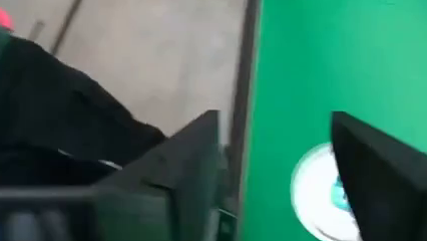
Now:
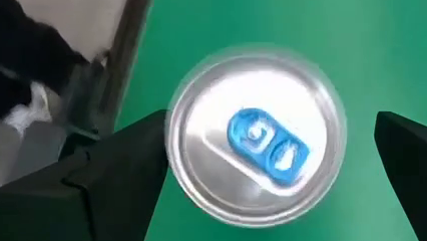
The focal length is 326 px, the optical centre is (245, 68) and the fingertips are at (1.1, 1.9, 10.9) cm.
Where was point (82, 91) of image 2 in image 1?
[219, 182]
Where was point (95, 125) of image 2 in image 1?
[228, 206]
